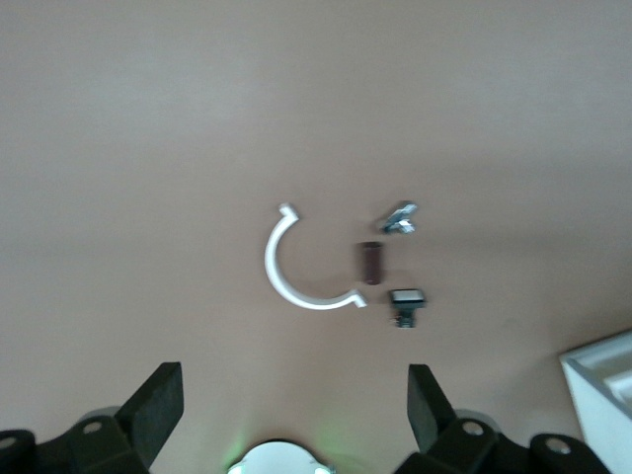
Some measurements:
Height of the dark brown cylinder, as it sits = 0.025 m
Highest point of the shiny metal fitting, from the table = 0.018 m
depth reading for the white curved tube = 0.562 m
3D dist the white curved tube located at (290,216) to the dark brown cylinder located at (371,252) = 0.131 m
